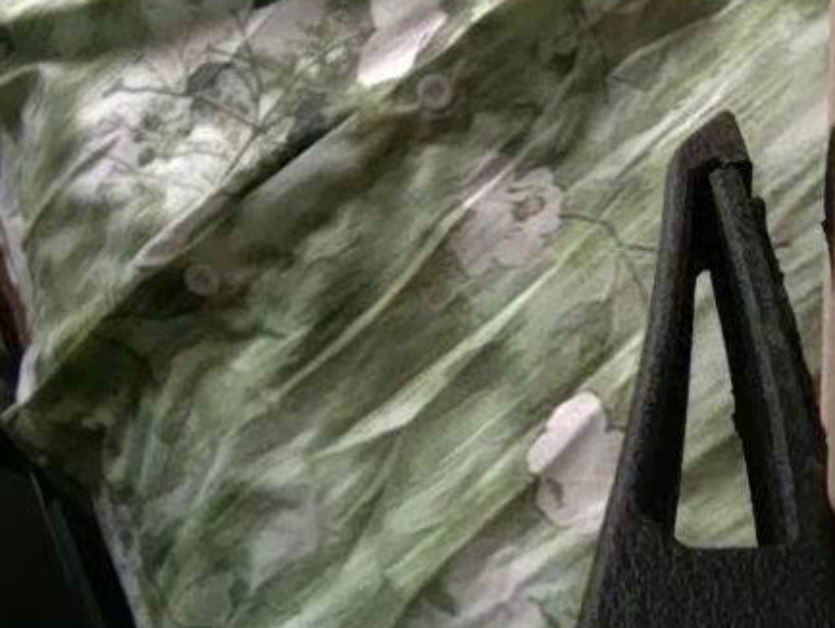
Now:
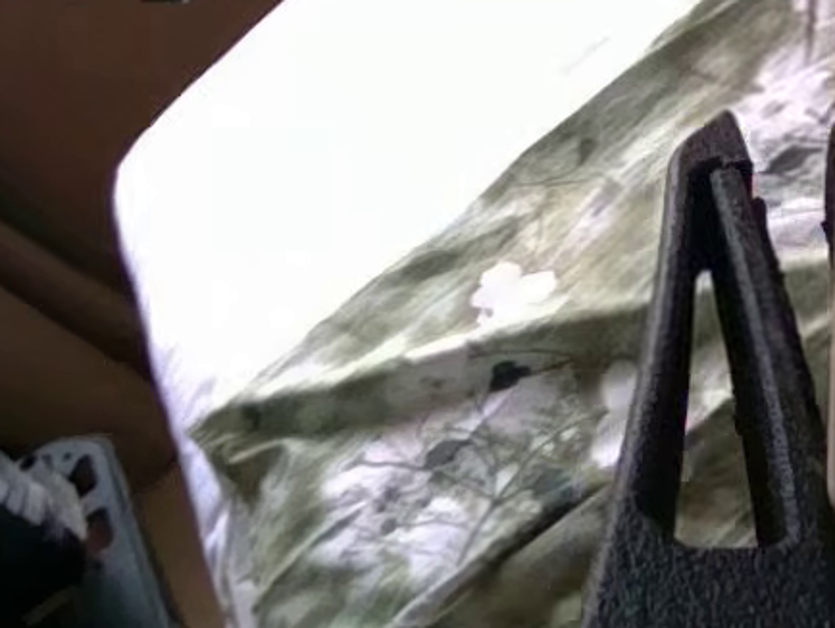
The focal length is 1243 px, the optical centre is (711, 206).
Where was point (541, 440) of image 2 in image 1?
[306, 61]
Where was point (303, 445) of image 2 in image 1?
[59, 70]
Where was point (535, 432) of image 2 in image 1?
[301, 53]
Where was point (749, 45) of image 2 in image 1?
out of view
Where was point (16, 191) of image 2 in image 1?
out of view
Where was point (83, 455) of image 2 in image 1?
out of view
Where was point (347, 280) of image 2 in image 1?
out of view
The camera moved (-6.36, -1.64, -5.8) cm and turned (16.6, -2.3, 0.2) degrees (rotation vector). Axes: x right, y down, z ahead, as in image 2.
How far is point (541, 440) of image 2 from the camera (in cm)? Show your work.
In image 1: (306, 61)
Lens distortion: small
Without the rotation = (306, 61) rotated by (-16.6, 2.3, -0.2) degrees = (358, 425)
Disparity in x = 358 − 541 = -183 px
Pixels from centre = 358 − 711 = -353 px
Depth = (focal length × move right − pixels from centre × move ahead) ÷ disparity = (1243 × (-6.36) − (-353) × (-5.8)) ÷ (-183) = (-7905.48 − 2047.4) ÷ (-183) = -9952.88 ÷ (-183) = 54.4 cm
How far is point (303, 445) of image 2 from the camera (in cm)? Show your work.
In image 1: (59, 70)
Lens distortion: small
Without the rotation = (59, 70) rotated by (-16.6, 2.3, -0.2) degrees = (115, 434)
Disparity in x = 115 − 303 = -188 px
Pixels from centre = 115 − 711 = -596 px
Depth = (focal length × move right − pixels from centre × move ahead) ÷ disparity = (1243 × (-6.36) − (-596) × (-5.8)) ÷ (-188) = (-7905.48 − 3456.8) ÷ (-188) = -11362.28 ÷ (-188) = 60.4 cm
